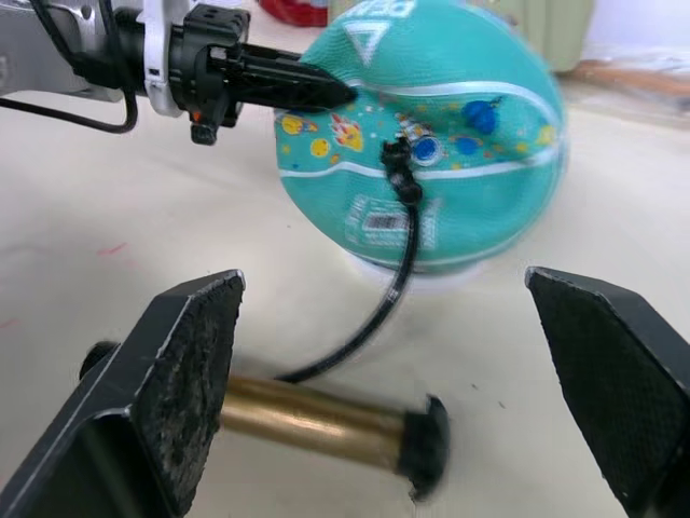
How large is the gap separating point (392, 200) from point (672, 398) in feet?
0.64

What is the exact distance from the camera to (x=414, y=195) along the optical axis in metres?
0.23

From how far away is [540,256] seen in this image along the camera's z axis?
0.986 feet

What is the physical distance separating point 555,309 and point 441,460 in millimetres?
129

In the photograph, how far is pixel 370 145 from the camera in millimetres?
256

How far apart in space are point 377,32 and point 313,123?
65mm

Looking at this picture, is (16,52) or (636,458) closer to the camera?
(636,458)

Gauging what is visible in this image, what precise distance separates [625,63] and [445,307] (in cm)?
39.8

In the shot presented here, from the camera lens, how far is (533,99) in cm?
20.2

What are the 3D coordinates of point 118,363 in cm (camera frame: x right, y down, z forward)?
(-3.3, 1.6, 6.1)

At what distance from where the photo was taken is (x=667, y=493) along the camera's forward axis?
60mm

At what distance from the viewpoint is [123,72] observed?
0.23m

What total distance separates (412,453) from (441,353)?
7.6 cm

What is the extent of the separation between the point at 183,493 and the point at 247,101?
231mm

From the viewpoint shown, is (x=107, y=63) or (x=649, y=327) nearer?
(x=649, y=327)

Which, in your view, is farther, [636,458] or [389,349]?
[389,349]

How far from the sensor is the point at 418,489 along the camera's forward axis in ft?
0.62

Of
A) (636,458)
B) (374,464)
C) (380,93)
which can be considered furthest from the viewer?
(380,93)

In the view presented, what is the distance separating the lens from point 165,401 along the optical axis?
0.206 feet

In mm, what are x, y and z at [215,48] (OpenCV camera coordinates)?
(-70, -113, 228)

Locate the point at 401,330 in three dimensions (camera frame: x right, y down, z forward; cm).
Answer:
(3.6, 4.7, 26.6)

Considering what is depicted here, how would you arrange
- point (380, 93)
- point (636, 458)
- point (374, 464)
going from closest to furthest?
point (636, 458)
point (374, 464)
point (380, 93)

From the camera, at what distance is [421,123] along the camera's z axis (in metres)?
0.24
